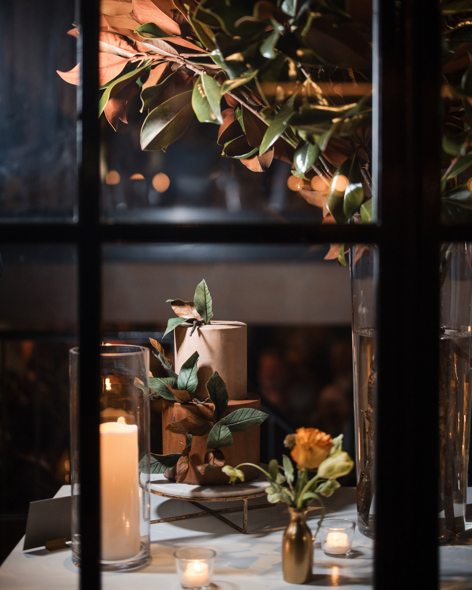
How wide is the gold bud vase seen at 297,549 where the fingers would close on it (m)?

The gold bud vase seen at 297,549: about 0.044 meters.

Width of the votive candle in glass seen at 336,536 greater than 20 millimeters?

Yes.

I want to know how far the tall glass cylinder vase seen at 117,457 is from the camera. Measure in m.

1.190 meters from the camera.

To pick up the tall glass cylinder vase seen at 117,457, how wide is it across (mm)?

Best guess: 116 millimeters.

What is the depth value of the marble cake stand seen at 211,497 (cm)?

The marble cake stand seen at 211,497 sits about 125.3 centimeters away.

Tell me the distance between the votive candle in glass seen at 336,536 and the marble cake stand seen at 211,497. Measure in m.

Best guess: 0.205 meters.

